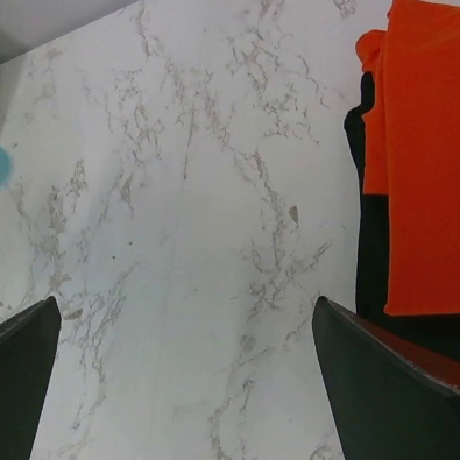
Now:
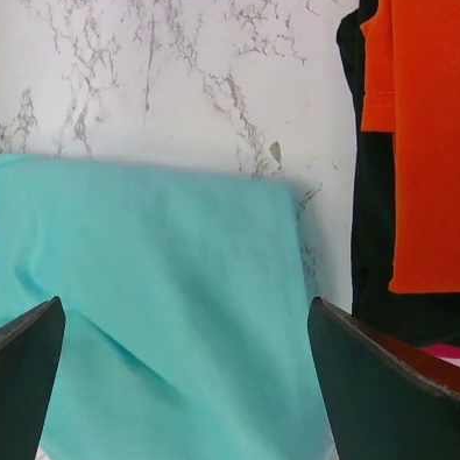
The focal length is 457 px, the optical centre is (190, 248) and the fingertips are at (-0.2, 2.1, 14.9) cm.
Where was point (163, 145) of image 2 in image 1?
[198, 207]
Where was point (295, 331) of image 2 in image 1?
[308, 362]
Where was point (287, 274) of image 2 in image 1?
[299, 312]
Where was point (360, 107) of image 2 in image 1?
[362, 176]
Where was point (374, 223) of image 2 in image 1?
[374, 265]
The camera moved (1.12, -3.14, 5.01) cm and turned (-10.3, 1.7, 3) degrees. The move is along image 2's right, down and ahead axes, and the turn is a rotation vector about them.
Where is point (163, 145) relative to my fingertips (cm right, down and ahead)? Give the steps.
In image 1: (198, 207)
Lens distortion: small
With the camera's turn undone = (198, 207) rotated by (10.3, -1.7, -3) degrees = (180, 122)
Shift in y = 122 − 145 = -23 px
Pixels from centre = 122 − 248 = -126 px
Depth = (focal length × move down − pixels from centre × move ahead) ÷ shift = (457 × (-3.14) − (-126) × 5.01) ÷ (-23) = (-1434.98 − (-631.26)) ÷ (-23) = -803.72 ÷ (-23) = 34.9 cm
Right of the camera = (x − centre x) × depth ÷ focal length = (163 − 190) × 34.9 ÷ 457 = -2.1 cm
Down from the camera = (y − centre y) × depth ÷ focal length = (145 − 248) × 34.9 ÷ 457 = -7.9 cm
Offset = (right, down, depth) − fingertips = (-2.1, -7.9, 34.9) − (-0.2, 2.1, 14.9) = (-1.9, -10.0, 20.0) cm
Between the fingers? no
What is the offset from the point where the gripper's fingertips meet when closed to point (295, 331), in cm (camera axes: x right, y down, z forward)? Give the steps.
In image 1: (308, 362)
Lens distortion: small
With the camera's turn undone = (308, 362) rotated by (10.3, -1.7, -3) degrees = (294, 271)
Shift in y = 271 − 331 = -60 px
Pixels from centre = 271 − 248 = 23 px
Depth = (focal length × move down − pixels from centre × move ahead) ÷ shift = (457 × (-3.14) − 23 × 5.01) ÷ (-60) = (-1434.98 − 115.23) ÷ (-60) = -1550.21 ÷ (-60) = 25.8 cm
Right of the camera = (x − centre x) × depth ÷ focal length = (295 − 190) × 25.8 ÷ 457 = 5.9 cm
Down from the camera = (y − centre y) × depth ÷ focal length = (331 − 248) × 25.8 ÷ 457 = 4.7 cm
Offset = (right, down, depth) − fingertips = (5.9, 4.7, 25.8) − (-0.2, 2.1, 14.9) = (6.1, 2.6, 10.9) cm
Between the fingers? no
